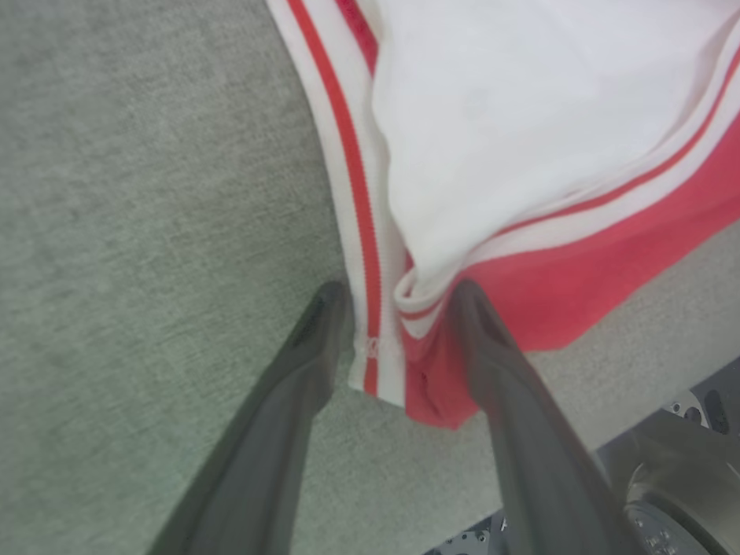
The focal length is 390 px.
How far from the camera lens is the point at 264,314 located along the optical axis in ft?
0.32

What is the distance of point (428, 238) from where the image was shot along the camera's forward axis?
0.10 meters

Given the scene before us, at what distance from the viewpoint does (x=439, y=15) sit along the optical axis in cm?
9.1

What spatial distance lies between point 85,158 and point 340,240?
0.191ft

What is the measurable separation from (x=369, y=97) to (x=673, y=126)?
0.09 m

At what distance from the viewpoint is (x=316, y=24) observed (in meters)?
0.09

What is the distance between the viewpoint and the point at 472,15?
0.301 feet

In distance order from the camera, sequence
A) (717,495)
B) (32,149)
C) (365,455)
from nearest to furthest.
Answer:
(32,149)
(365,455)
(717,495)

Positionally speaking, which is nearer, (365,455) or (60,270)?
(60,270)

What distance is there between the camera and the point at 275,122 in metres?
0.09

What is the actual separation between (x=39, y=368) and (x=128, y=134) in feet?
0.19

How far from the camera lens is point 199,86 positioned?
8.9cm

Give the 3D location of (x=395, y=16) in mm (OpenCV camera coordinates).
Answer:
(6, -62, 88)

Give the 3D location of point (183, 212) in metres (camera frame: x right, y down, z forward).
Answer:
(-0.042, -0.015, 0.092)

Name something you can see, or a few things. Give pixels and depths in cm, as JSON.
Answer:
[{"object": "garment", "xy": [543, 113], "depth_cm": 9.7}]

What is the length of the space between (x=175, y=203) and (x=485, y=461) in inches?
4.46

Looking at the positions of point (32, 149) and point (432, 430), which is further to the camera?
point (432, 430)

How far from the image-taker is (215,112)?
9.0 centimetres
